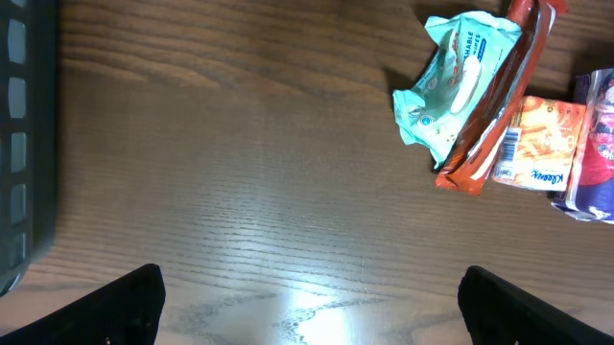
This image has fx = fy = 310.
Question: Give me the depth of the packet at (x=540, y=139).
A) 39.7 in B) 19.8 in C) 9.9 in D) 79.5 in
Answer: C

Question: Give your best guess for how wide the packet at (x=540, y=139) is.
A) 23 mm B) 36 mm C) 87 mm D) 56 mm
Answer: D

